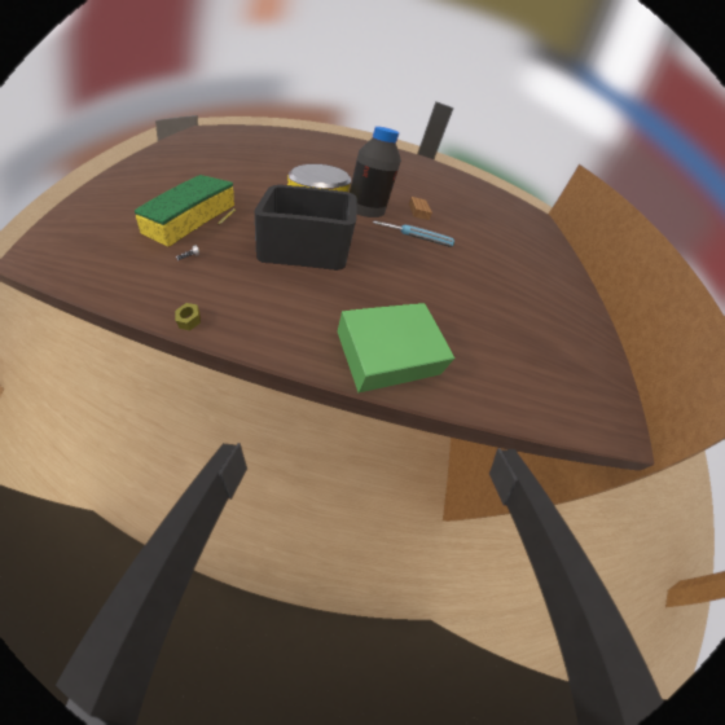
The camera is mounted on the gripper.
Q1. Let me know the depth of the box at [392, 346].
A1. 0.193 m

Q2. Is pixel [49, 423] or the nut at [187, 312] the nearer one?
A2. the nut at [187, 312]

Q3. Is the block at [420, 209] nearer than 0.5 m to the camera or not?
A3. yes

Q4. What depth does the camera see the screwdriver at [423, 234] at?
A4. 0.320 m

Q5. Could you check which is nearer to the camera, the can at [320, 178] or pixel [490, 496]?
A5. the can at [320, 178]

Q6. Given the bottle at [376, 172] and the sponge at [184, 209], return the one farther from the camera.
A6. the bottle

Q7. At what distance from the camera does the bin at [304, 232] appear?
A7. 0.223 m

